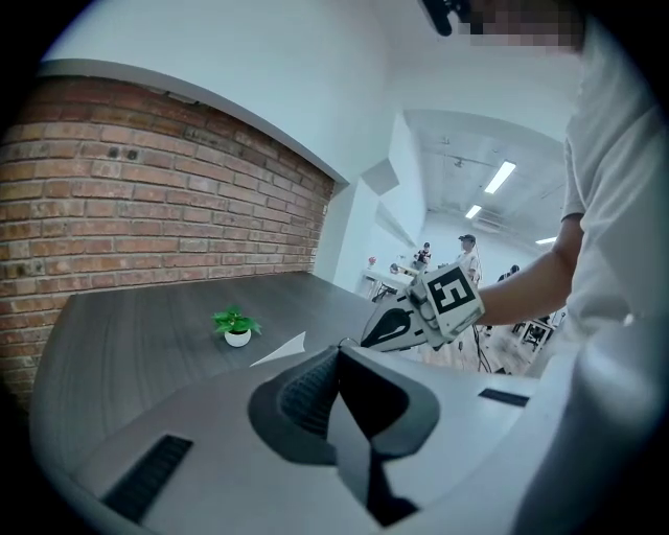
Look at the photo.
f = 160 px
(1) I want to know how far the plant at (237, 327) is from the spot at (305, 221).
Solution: 0.766 m or so.
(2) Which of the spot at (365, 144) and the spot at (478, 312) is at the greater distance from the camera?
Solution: Probably the spot at (365, 144).
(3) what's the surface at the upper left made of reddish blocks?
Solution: a brick wall
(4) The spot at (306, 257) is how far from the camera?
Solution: Depth: 1.059 m.
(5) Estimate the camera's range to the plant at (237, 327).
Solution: Roughly 0.306 m from the viewpoint.
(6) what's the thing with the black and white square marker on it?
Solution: a hand-held gripper
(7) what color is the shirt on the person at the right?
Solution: white
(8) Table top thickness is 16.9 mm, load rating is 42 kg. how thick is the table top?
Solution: The table top is 16.9 mm thick.
